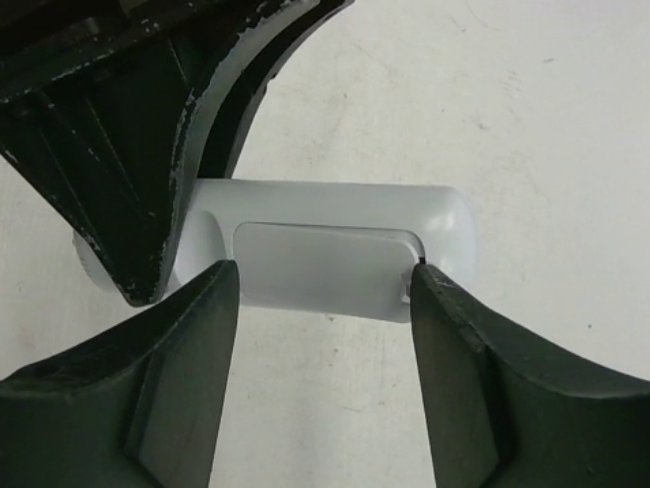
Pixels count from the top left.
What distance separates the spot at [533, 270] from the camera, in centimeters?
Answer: about 50.5cm
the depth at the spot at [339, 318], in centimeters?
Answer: about 41.1cm
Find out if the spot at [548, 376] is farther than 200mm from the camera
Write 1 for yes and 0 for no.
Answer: 0
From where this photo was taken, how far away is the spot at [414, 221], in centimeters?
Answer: about 15.5cm
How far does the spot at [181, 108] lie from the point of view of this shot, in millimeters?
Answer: about 143mm
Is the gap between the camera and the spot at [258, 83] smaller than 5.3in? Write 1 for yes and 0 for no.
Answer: 0
